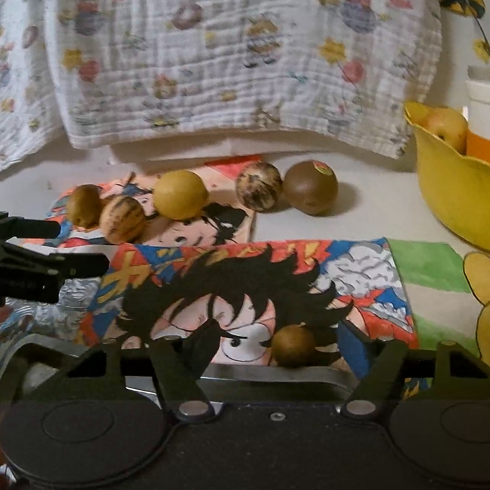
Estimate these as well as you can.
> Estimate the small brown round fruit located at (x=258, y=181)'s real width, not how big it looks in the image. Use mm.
46 millimetres
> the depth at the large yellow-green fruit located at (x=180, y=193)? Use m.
0.276 metres
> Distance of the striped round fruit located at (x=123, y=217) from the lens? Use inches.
10.0 inches
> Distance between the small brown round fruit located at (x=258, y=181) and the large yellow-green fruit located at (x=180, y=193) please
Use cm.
8.2 centimetres
